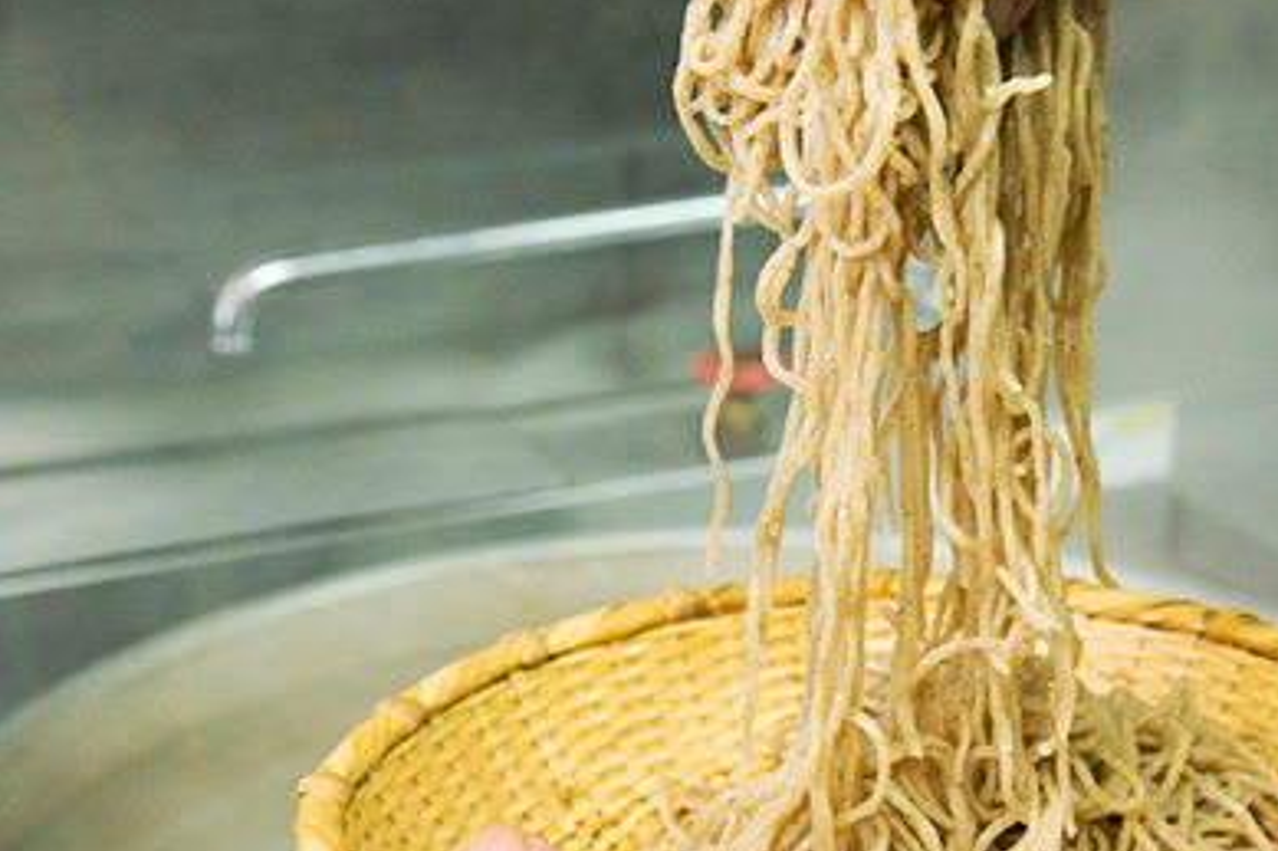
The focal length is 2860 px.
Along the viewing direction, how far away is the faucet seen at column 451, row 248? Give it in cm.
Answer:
The depth is 99.3 centimeters.
